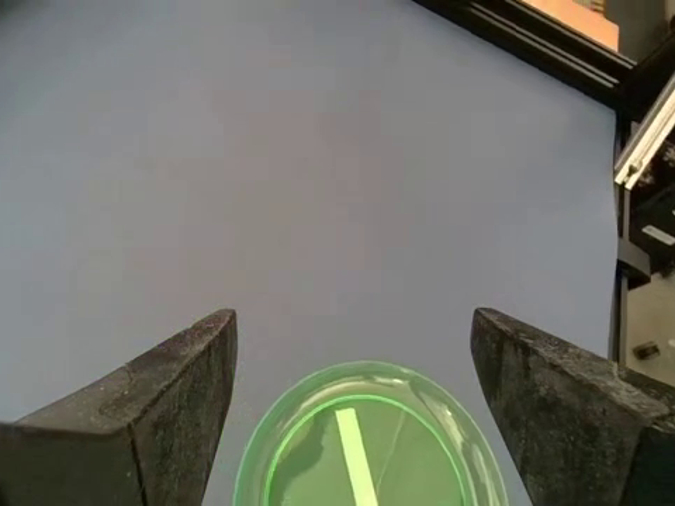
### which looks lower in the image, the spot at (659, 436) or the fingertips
In the image, the spot at (659, 436) appears lower than the fingertips.

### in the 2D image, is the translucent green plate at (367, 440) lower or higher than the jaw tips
The translucent green plate at (367, 440) is lower in the 2D image.

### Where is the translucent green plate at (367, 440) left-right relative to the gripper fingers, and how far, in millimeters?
Estimate: 19 mm right.

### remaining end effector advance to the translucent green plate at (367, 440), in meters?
Approx. 0.12 m.

